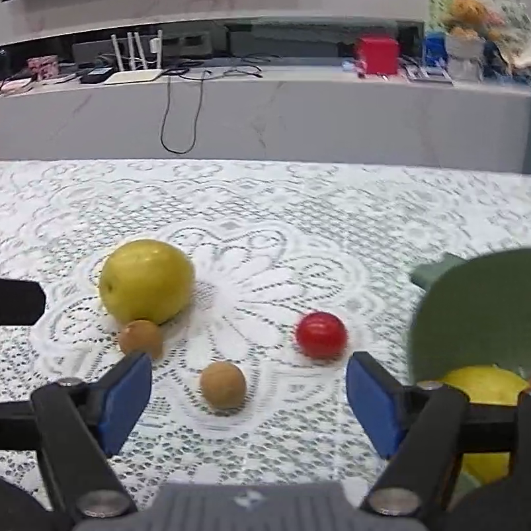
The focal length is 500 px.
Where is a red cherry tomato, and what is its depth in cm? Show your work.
Location: (318, 333)
Edge pixels: (295, 335), (347, 335)
Span in the image = 347 − 295 = 52 px
Real span ≈ 3.2 cm
Depth = focal length × real span ÷ span in the image = 500 × 3.2 ÷ 52 = 30.8 cm
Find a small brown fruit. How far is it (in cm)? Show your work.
Location: (223, 383)
Edge pixels: (222, 361), (222, 409)
Span in the image = 409 − 361 = 48 px
Real span ≈ 2.7 cm
Depth = focal length × real span ÷ span in the image = 500 × 2.7 ÷ 48 = 28.1 cm
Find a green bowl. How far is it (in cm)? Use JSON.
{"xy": [520, 309], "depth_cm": 25.9}
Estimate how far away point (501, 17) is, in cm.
146.0
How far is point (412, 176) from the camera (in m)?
0.55
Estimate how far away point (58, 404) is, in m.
0.09
